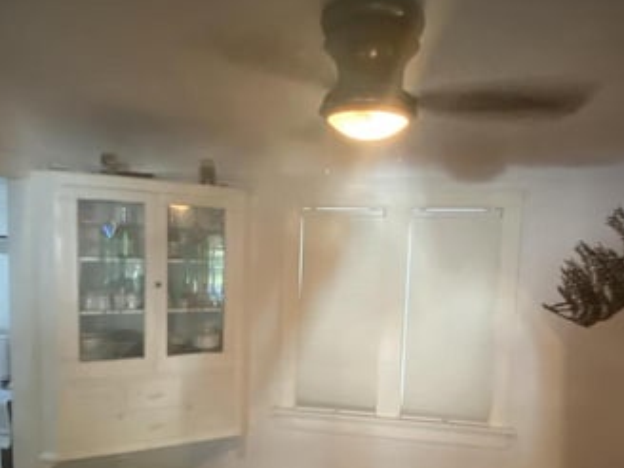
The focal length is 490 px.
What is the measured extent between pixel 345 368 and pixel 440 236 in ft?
3.14

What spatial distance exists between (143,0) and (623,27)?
3.33 ft

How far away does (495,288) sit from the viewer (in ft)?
8.75

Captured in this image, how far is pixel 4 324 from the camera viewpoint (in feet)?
11.0

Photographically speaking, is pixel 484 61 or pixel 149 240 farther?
pixel 149 240

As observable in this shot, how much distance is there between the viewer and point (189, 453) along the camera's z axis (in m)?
3.00

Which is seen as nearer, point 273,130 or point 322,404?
point 273,130

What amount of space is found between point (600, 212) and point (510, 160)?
606mm

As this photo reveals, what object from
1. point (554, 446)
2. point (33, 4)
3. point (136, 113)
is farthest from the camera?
point (554, 446)

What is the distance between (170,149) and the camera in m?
2.57

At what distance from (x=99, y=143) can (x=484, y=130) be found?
175 cm

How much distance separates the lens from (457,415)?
2.69 metres

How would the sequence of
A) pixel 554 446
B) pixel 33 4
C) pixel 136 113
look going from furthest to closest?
pixel 554 446
pixel 136 113
pixel 33 4

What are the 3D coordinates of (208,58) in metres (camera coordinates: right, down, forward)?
(-0.26, -0.44, 1.39)

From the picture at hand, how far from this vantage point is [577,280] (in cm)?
251

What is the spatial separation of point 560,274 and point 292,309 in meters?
1.51

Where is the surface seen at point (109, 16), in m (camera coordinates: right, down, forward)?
(-0.44, -0.46, 1.20)

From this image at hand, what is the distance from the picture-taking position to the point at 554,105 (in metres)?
1.57

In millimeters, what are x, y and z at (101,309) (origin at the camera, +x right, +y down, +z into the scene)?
(-1031, 395, 2519)

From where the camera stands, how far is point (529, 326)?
101 inches

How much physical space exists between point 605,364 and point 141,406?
2.43 m

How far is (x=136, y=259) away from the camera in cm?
257

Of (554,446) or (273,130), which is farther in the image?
(554,446)
